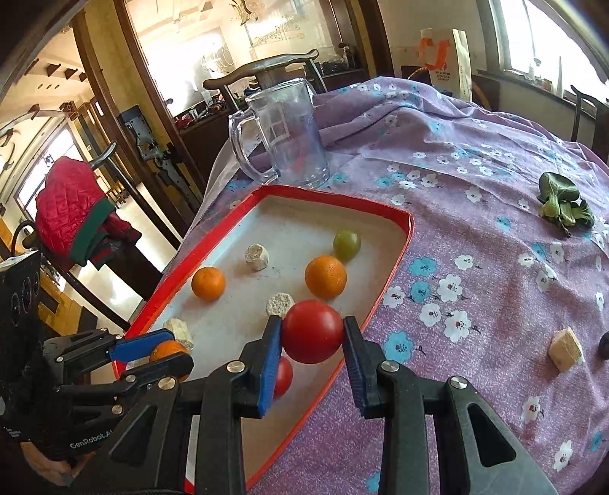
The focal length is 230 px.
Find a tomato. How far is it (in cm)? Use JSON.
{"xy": [312, 330], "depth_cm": 10.5}
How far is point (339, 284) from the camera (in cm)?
18.3
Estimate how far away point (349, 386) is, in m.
0.149
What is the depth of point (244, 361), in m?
0.083
